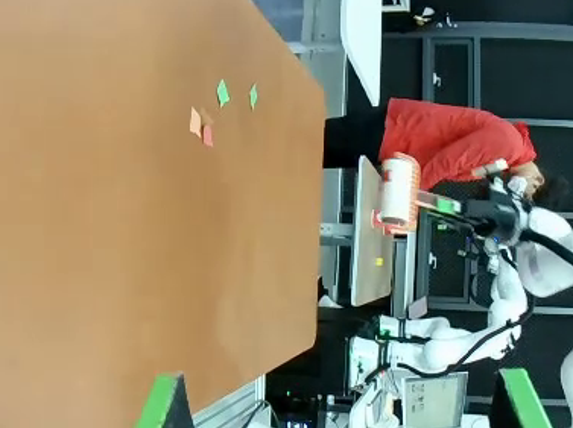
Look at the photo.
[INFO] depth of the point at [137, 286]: 54 centimetres.
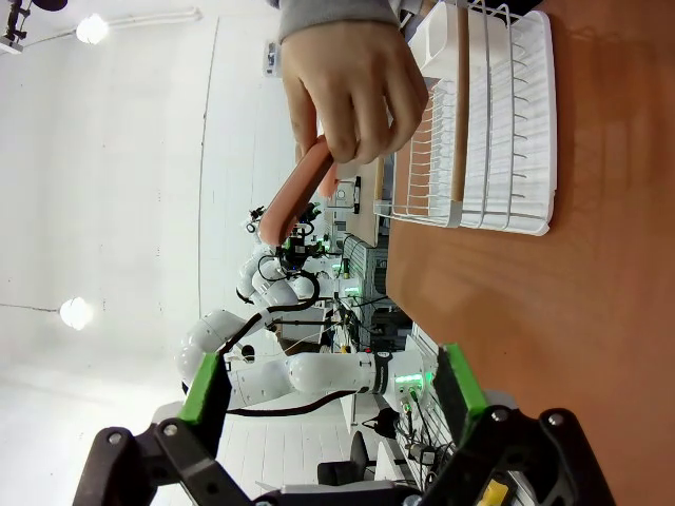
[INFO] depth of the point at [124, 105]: 424 centimetres.
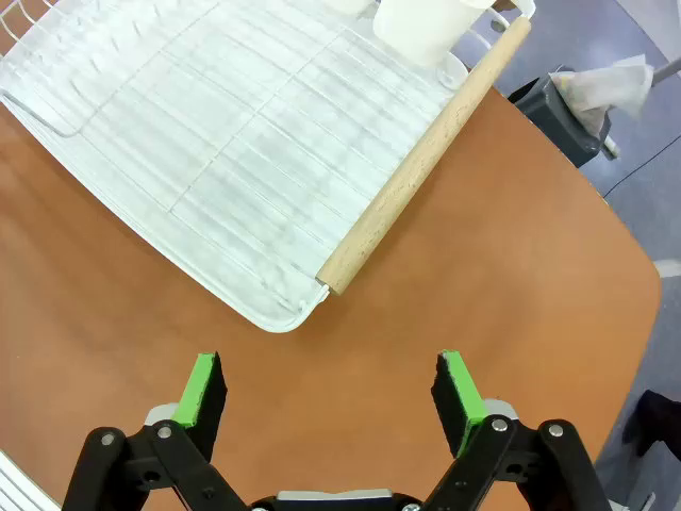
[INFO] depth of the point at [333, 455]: 28 centimetres.
